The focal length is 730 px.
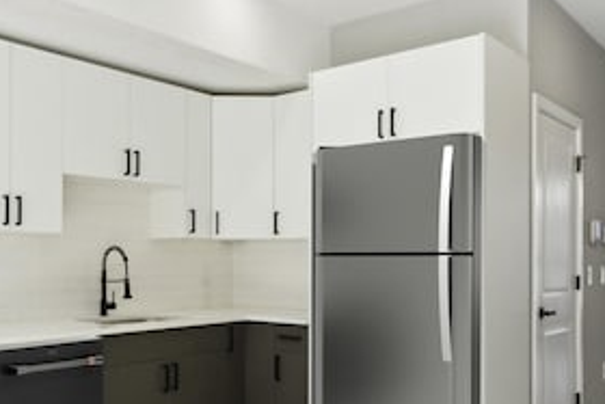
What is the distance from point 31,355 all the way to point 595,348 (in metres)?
3.96

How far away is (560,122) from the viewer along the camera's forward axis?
477cm

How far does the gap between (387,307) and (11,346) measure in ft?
6.03

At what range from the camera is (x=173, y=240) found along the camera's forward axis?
15.3 ft

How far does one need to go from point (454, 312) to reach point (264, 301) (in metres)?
1.72

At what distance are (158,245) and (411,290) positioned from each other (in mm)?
1720

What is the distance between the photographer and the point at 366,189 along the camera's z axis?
3.83 meters

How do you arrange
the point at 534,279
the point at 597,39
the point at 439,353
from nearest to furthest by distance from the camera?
1. the point at 439,353
2. the point at 534,279
3. the point at 597,39

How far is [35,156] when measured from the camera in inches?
134

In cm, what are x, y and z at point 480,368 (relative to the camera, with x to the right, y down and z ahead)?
(84, 80, 358)

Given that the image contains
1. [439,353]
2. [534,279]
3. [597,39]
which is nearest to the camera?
[439,353]

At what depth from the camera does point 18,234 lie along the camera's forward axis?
11.9 feet

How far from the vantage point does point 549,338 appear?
445cm

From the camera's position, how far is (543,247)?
439cm

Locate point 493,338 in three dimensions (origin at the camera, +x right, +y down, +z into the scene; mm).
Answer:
(925, 680, 3706)

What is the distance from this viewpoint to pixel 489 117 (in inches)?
148

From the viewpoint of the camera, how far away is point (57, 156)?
350 cm

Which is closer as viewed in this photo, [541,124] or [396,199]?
[396,199]

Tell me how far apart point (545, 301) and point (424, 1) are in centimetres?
188

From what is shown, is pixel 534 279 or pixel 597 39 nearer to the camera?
pixel 534 279

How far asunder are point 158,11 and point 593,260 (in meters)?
3.52

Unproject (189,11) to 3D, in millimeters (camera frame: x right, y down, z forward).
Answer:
(-589, -961, 3763)

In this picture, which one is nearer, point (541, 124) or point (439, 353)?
point (439, 353)
